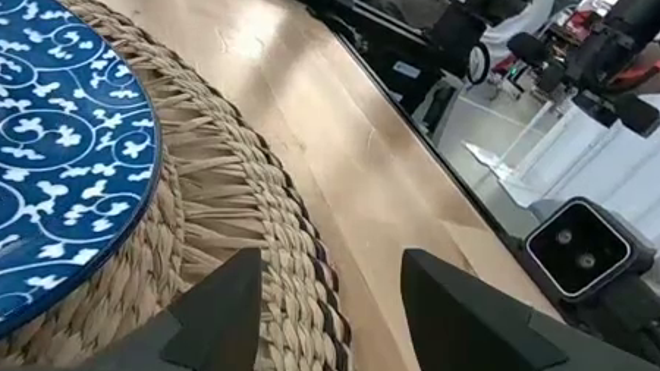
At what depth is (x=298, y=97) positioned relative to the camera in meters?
0.317

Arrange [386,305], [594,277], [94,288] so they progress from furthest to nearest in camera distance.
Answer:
[594,277] > [386,305] > [94,288]

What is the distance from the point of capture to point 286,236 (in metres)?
0.194

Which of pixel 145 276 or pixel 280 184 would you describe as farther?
pixel 280 184

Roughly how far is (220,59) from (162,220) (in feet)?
0.524

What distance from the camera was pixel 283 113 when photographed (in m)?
0.285

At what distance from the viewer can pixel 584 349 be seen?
0.213 feet

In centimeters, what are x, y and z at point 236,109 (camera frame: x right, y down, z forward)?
(-5.0, -4.1, 25.2)

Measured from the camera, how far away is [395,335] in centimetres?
19.2

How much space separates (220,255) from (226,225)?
1.7 centimetres

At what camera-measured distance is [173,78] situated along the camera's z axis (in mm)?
229

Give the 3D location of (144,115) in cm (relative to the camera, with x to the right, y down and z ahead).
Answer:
(-5.7, -2.2, 14.1)

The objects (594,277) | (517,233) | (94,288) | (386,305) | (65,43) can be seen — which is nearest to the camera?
(94,288)

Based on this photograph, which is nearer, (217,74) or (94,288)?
(94,288)

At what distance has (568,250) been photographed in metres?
0.286

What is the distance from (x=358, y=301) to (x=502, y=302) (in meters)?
0.120

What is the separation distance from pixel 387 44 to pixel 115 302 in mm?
609

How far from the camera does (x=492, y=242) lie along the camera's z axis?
310mm

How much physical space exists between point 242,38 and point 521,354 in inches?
12.54

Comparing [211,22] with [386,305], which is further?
[211,22]

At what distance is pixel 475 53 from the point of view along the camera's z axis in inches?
30.01

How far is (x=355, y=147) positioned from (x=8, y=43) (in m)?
0.201

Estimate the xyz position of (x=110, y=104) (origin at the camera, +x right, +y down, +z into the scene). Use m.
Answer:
(-0.069, -0.025, 0.143)
